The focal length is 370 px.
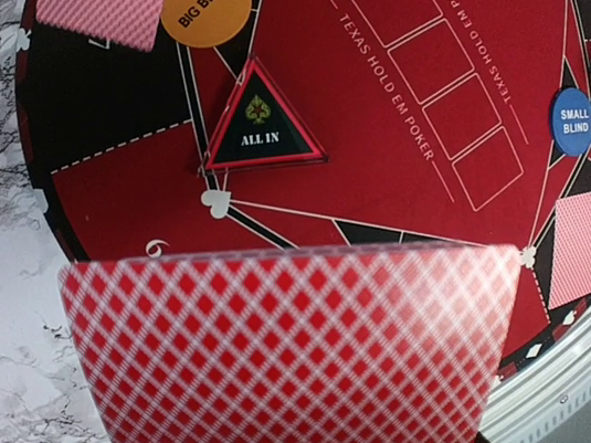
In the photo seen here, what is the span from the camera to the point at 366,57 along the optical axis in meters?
0.186

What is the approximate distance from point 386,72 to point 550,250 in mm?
175

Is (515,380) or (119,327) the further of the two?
(515,380)

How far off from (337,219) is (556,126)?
0.164 metres

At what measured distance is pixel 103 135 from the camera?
179 millimetres

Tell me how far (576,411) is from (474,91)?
0.357 meters

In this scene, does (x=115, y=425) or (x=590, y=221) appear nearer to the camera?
(x=115, y=425)

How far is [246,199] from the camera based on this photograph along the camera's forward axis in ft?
0.643

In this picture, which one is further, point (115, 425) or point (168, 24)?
point (168, 24)

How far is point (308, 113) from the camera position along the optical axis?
18.9 cm

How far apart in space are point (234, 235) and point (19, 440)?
273 millimetres

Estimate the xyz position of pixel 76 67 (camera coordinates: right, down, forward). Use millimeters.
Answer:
(-120, -83, 168)

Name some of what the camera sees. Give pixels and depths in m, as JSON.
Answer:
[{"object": "mat", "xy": [382, 200], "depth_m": 0.205}, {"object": "red-backed card", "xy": [287, 354], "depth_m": 0.045}]

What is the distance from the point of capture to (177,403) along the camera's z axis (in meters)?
0.047

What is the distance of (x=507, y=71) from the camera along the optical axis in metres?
0.195

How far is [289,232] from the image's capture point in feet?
0.665

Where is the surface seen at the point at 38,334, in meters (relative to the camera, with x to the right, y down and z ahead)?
(-0.173, 0.076, 0.202)

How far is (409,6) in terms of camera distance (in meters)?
0.181
